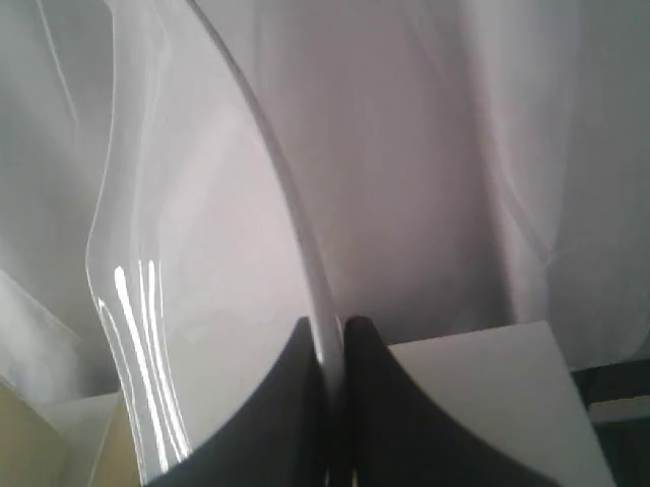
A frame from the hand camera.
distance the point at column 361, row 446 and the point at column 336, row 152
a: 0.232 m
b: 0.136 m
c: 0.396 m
c: 0.396 m
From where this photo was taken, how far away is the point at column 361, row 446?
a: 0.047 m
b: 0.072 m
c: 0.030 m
b: 0.072 m
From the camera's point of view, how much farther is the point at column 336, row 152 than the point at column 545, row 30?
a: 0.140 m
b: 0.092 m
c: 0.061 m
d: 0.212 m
b: 0.092 m
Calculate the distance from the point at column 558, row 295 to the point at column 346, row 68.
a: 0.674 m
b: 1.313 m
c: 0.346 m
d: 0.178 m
c: 0.346 m
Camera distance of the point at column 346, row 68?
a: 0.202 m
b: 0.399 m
b: 0.399 m
